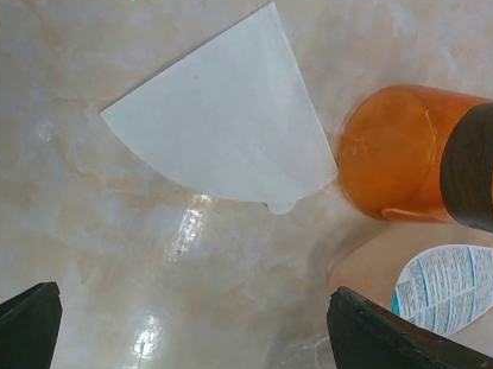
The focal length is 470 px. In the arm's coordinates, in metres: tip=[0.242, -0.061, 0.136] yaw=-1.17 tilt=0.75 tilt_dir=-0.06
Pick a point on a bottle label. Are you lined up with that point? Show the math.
Bottle label: pixel (449, 285)
Going straight down, the gripper lands at: (110, 229)
Offset right in the picture: about 0.207 m
Offset up in the picture: about -0.043 m
Picture right, in the arm's axes = (cos(yaw), sin(yaw)) = (cos(-1.17), sin(-1.17)) = (0.390, -0.921)
Picture up, in the arm's axes = (-sin(yaw), cos(yaw)) = (0.921, 0.390)
Move = offset right * picture right + offset up * picture up = 0.207 * (0.390, -0.921) + (-0.043) * (0.921, 0.390) = (0.041, -0.207) m
Target = tip + move = (0.242, -0.061) + (0.041, -0.207) = (0.283, -0.268) m
Distance to move = sqrt(0.041^2 + (-0.207)^2) = 0.211 m
Lined up (within 0.02 m)? 0.211 >= 0.02, so no
